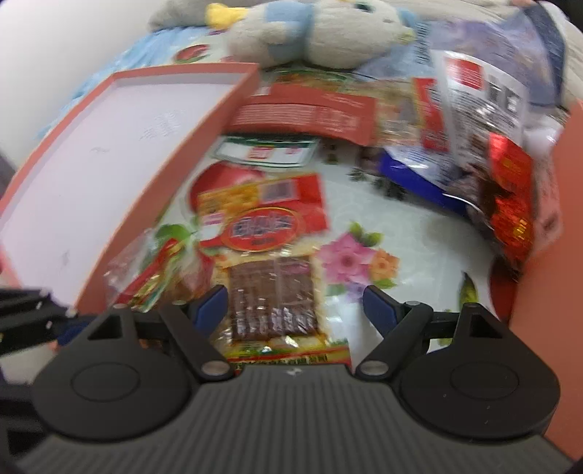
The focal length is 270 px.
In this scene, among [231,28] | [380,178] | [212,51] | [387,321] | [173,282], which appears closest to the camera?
[387,321]

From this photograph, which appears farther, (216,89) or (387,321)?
(216,89)

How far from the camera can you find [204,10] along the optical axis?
43.2cm

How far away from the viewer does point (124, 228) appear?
0.560 ft

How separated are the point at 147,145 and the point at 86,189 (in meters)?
0.090

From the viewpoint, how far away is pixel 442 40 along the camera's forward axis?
215 mm

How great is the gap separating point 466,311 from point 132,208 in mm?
209

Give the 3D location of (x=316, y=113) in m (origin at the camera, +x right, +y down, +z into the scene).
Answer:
(0.017, -0.095, 0.217)

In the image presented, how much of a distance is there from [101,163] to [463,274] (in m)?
0.385

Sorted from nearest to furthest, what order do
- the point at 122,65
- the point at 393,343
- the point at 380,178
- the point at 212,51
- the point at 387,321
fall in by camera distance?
the point at 393,343, the point at 387,321, the point at 380,178, the point at 212,51, the point at 122,65

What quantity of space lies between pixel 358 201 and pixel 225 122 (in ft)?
0.502

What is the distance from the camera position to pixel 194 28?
47.8 cm

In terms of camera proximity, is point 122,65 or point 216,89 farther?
point 122,65

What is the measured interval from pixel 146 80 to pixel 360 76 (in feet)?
1.085

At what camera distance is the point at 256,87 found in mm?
282

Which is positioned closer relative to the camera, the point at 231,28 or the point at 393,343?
the point at 393,343

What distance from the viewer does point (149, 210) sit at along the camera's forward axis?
7.56 inches

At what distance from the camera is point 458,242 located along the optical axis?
0.179 metres

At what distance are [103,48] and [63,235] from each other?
100.8cm

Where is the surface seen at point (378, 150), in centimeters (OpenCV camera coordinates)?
(7.5, -6.8, 23.2)

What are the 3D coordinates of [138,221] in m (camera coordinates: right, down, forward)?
(-0.121, -0.003, 0.182)

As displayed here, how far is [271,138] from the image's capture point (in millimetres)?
239

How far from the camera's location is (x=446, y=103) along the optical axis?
0.162m
